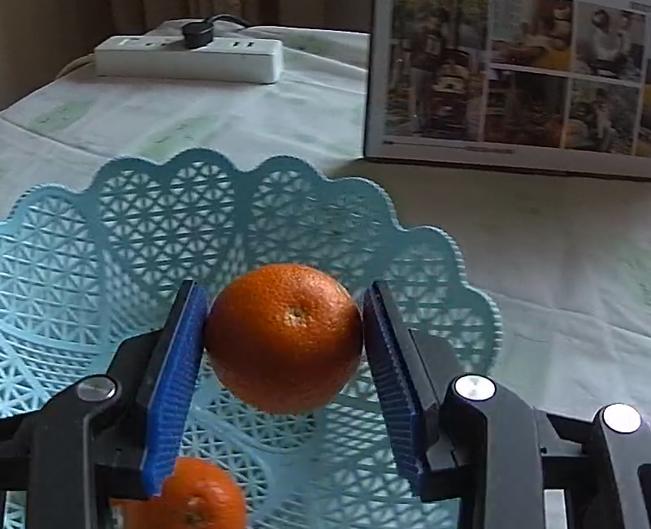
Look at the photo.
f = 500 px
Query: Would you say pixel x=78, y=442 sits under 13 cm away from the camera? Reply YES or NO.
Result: YES
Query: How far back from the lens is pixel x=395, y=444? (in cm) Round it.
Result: ~9 cm
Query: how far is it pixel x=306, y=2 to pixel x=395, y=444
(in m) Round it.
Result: ~0.74 m
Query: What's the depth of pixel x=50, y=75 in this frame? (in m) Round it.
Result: ~0.68 m
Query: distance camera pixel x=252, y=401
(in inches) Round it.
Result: ~5 in
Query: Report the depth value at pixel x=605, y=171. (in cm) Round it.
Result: ~33 cm
